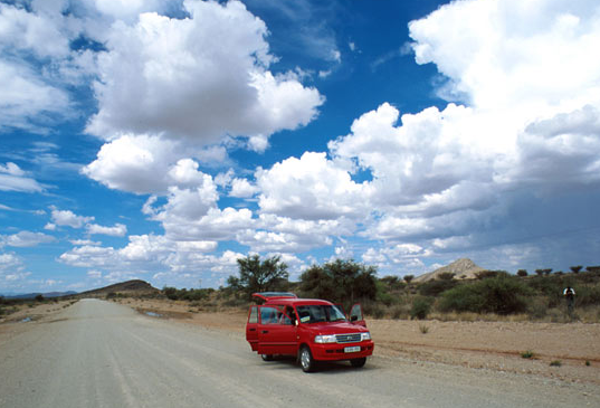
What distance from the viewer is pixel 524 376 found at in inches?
390

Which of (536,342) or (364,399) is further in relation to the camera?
(536,342)

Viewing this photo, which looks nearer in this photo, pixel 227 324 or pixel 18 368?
pixel 18 368

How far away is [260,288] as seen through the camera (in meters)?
49.1

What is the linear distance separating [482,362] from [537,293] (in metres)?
20.9

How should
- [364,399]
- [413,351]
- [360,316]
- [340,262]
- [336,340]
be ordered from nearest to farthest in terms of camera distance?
1. [364,399]
2. [336,340]
3. [360,316]
4. [413,351]
5. [340,262]

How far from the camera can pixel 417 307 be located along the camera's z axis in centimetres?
2819

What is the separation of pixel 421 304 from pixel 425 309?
0.35m

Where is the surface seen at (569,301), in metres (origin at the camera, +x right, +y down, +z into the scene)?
(12.89, 4.67, 20.86)

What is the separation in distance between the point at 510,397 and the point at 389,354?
6456 mm

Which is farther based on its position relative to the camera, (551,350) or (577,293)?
(577,293)

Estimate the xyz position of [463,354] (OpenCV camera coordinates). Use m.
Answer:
(5.20, 4.82, 13.87)

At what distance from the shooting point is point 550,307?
84.1 ft

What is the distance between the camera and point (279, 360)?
13.2m

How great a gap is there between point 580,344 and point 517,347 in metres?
1.88

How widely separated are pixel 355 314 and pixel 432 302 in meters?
26.5

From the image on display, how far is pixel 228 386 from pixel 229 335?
13333mm

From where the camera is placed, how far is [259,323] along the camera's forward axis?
1289 centimetres

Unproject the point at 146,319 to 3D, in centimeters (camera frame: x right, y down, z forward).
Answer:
(-1379, 1039, 3884)

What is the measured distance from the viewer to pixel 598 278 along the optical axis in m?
45.8

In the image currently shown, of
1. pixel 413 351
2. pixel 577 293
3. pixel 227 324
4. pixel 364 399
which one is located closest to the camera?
pixel 364 399

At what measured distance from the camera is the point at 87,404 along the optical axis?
8022 millimetres

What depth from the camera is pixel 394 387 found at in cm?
866
